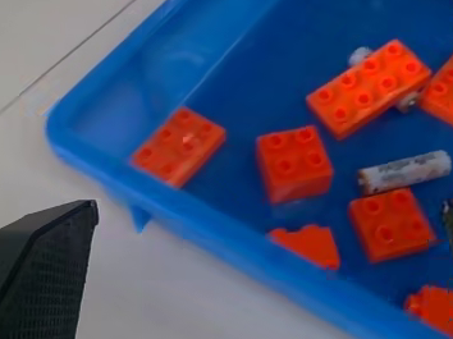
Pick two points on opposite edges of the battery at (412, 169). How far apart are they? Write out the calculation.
True span ≈ 4.8 cm
Endpoints: (360, 183), (451, 160)
Apparent span = √((451 - 360)² + (183 - 160)²) = 94 px
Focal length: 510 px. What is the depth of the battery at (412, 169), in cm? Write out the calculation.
Distance = focal length · true span / apparent span = 510 · 4.8 / 94 = 26.0 cm
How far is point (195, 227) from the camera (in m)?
0.19
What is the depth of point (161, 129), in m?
0.26
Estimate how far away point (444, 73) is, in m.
0.28
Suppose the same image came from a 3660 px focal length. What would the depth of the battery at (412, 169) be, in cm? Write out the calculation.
Distance = focal length · true span / apparent span = 3660 · 4.8 / 94 = 186.9 cm
